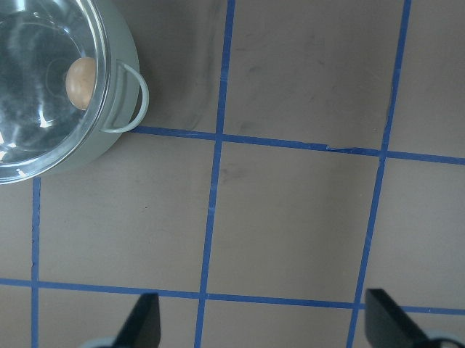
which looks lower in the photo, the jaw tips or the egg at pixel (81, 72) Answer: the jaw tips
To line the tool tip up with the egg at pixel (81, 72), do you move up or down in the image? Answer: up
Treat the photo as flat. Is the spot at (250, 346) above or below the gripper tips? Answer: below
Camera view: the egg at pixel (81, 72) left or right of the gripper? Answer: left
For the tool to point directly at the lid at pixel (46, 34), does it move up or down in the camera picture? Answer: up
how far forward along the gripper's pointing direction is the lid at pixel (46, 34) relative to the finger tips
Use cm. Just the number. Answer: 25.9
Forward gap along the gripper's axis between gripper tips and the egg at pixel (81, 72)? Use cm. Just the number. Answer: 23.0
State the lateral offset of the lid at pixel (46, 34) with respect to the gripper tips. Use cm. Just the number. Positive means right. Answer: -23.7
